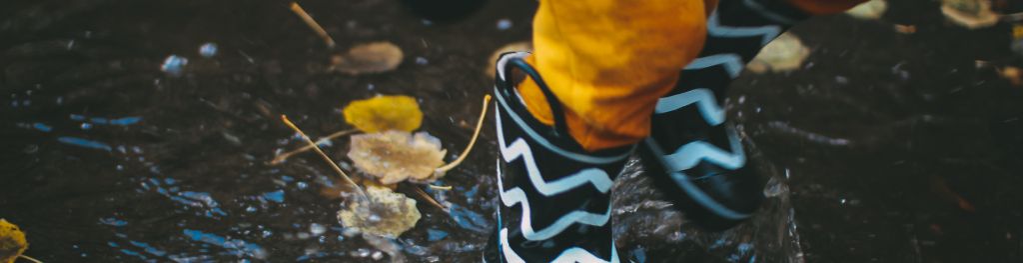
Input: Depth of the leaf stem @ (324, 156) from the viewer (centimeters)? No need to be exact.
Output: 93 cm
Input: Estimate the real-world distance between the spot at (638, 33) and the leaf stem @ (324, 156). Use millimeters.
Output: 340 mm
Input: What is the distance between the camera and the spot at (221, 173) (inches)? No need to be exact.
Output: 36 in
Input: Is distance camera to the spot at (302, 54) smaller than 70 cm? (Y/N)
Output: N
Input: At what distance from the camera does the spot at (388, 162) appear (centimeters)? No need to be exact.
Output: 92 cm
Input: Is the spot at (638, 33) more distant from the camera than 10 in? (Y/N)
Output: Y
